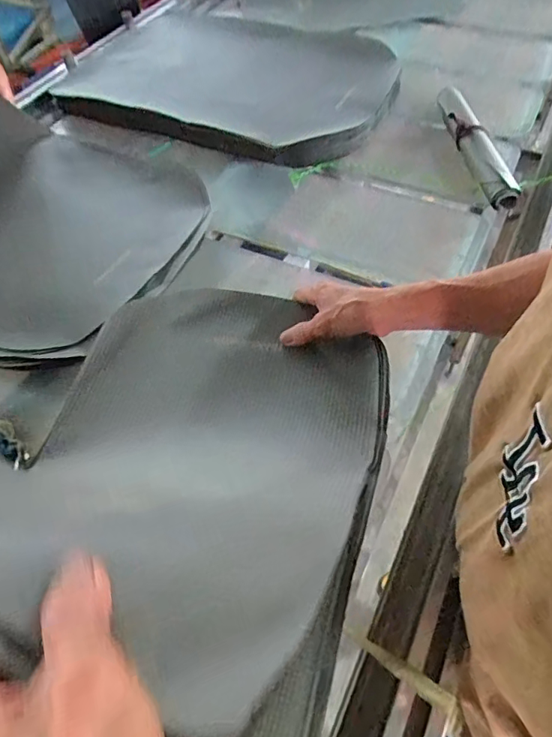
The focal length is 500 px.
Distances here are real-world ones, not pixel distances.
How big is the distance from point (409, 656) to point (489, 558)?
0.17 meters

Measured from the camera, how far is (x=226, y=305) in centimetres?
58.3

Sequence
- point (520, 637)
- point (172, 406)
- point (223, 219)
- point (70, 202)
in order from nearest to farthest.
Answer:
point (520, 637)
point (172, 406)
point (223, 219)
point (70, 202)

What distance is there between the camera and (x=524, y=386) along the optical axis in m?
0.30

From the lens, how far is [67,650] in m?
0.17

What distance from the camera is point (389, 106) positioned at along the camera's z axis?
88.6cm

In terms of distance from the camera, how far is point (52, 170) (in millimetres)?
893

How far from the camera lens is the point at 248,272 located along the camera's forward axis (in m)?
0.72

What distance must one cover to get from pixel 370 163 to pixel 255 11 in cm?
64.1

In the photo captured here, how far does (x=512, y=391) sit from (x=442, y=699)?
0.879 ft

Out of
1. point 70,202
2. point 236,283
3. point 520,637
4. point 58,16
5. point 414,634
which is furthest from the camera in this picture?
point 58,16

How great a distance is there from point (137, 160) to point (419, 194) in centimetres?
48.9

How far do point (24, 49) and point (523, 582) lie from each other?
227.6 cm

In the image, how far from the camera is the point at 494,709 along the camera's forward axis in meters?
0.41

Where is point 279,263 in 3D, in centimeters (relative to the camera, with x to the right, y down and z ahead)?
(0.5, -15.6, 73.3)

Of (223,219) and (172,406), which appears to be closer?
(172,406)

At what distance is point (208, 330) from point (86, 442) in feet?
0.58

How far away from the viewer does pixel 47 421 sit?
58.7 cm

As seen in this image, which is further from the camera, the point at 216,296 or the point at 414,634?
the point at 216,296

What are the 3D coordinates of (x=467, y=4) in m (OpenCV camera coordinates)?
(0.446, -0.847, 1.154)

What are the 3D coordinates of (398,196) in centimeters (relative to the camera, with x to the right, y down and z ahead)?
(19.6, -27.6, 79.3)

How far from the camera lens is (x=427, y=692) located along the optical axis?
40.7 cm
